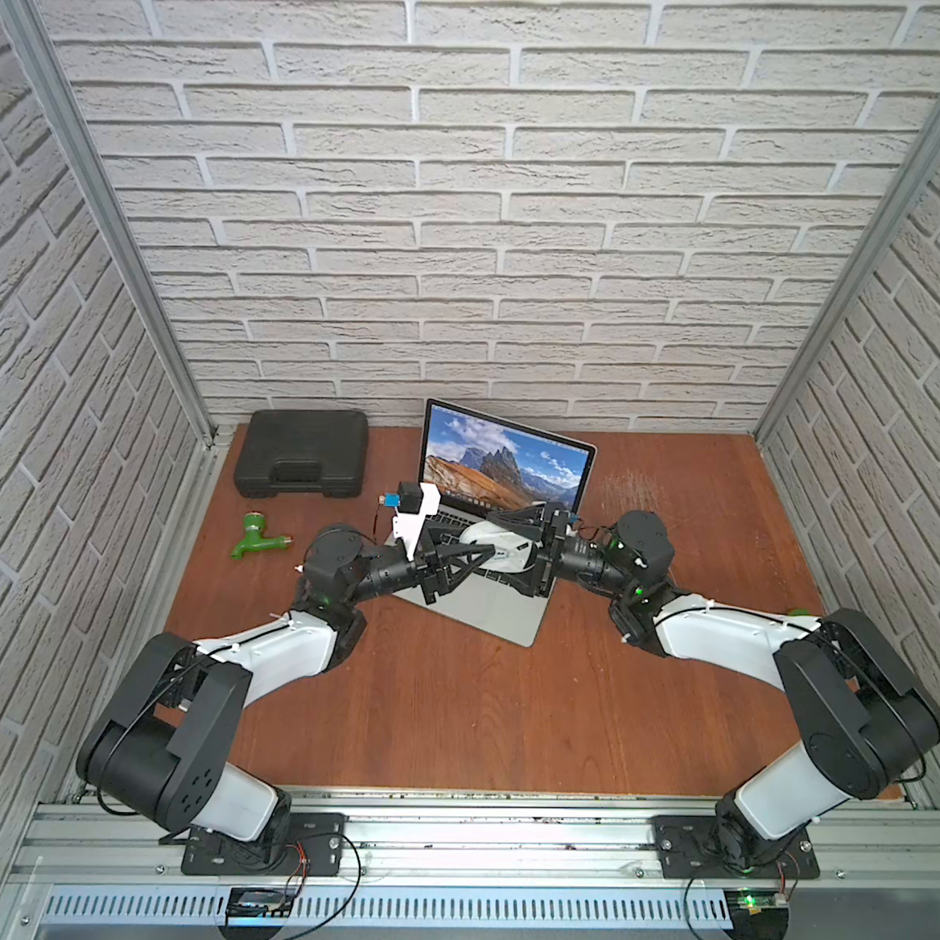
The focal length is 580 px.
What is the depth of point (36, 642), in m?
0.77
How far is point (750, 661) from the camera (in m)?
0.55
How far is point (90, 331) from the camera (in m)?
0.88
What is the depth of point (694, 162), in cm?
85.3
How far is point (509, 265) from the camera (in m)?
0.98
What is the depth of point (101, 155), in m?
0.84
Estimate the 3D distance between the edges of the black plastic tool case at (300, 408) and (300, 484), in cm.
17.5
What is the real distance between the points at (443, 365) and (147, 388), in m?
0.54
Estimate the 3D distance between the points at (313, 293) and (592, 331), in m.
0.51
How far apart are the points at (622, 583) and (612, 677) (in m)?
0.25
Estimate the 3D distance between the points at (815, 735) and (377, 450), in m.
0.91
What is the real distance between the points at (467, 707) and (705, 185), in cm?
86.3
